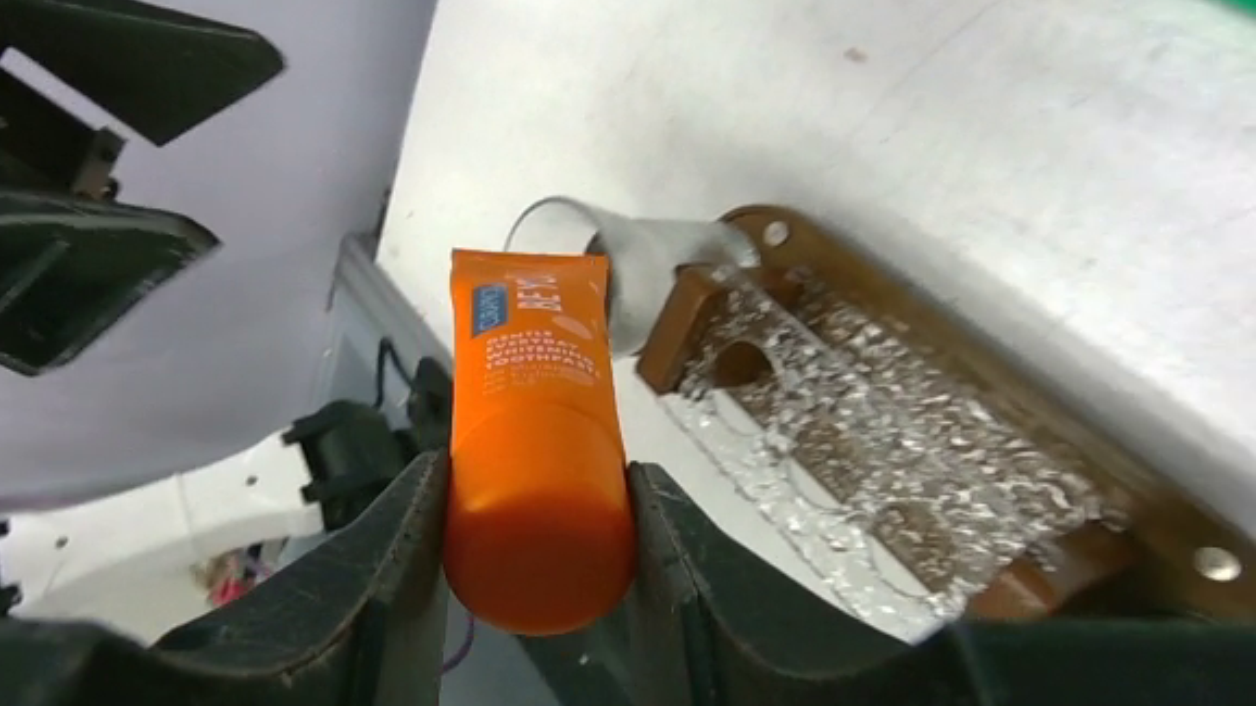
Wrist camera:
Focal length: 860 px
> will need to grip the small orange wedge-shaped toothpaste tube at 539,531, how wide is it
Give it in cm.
2.7
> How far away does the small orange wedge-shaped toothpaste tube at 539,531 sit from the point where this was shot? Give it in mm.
122
